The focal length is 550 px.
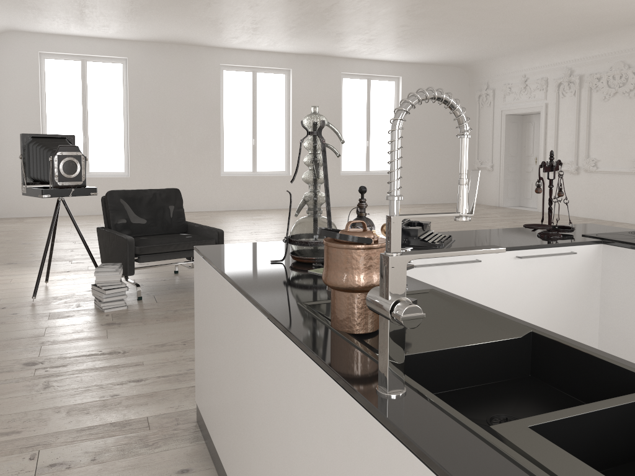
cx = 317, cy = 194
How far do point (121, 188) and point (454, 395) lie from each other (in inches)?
467

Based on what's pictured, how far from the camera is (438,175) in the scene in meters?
15.4

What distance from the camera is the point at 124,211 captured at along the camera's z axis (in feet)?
18.4

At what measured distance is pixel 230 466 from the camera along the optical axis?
2.05 m

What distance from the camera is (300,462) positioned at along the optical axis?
1343mm

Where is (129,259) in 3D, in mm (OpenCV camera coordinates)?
(-1680, 583, 4894)

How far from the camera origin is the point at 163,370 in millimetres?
3392

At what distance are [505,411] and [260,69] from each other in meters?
12.8

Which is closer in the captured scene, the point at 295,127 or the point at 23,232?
the point at 23,232

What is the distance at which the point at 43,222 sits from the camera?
10563 mm

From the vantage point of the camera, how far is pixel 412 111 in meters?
14.9

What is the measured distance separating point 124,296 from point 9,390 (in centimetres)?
164

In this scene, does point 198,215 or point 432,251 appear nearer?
point 432,251

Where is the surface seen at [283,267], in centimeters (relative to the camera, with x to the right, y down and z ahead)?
(-14, 29, 219)

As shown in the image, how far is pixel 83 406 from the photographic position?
2.90 metres

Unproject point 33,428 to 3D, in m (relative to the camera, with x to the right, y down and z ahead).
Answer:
(-1.38, 1.14, 2.66)

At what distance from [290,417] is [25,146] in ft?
15.6

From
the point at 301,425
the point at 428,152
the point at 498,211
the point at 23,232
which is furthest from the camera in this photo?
the point at 428,152

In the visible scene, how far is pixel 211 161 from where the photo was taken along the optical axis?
42.3 ft

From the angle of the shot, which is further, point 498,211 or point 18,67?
point 498,211

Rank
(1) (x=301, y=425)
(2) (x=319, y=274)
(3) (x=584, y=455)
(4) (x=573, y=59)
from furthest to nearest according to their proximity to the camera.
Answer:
(4) (x=573, y=59), (2) (x=319, y=274), (1) (x=301, y=425), (3) (x=584, y=455)

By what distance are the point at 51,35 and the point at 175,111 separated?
2933 mm

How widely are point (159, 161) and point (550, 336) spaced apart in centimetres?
1190
